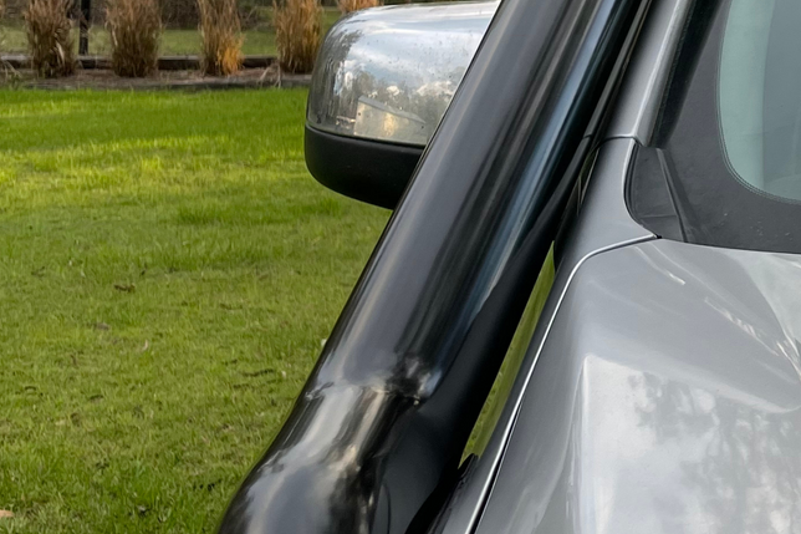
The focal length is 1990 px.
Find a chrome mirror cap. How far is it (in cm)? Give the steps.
Position in the image: (388, 92)
Endpoints: (327, 186), (445, 5)
Span in the image = sqrt((445 - 327)**2 + (186 - 5)**2) = 216 px
True span ~ 22.0 cm
Distance = focal length * true span / span in the image = 1990 * 22.0 / 216 = 202.7 cm
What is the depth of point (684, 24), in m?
1.973
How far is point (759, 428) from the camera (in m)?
1.886
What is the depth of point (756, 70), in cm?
196.8
